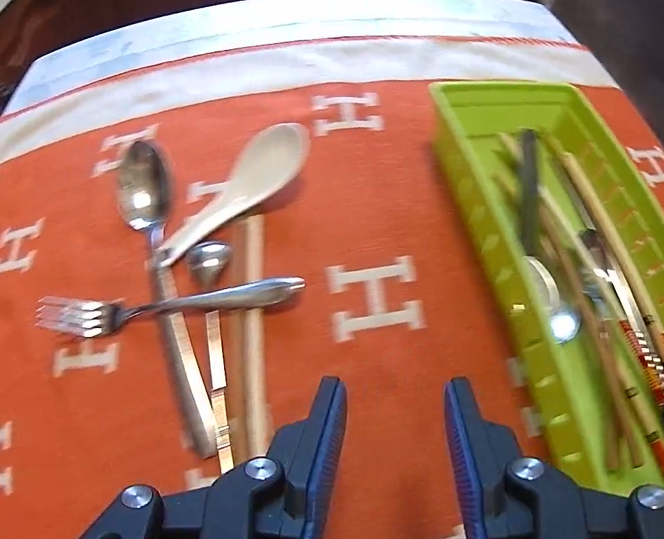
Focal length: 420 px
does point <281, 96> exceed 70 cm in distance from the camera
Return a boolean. False
